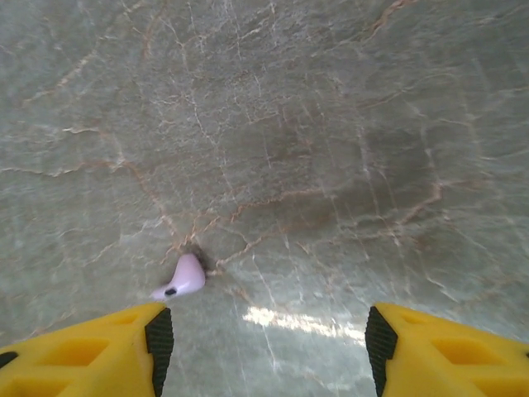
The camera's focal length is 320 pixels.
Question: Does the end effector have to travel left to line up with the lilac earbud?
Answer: yep

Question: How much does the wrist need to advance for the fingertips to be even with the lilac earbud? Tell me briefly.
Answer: 4.0 centimeters.

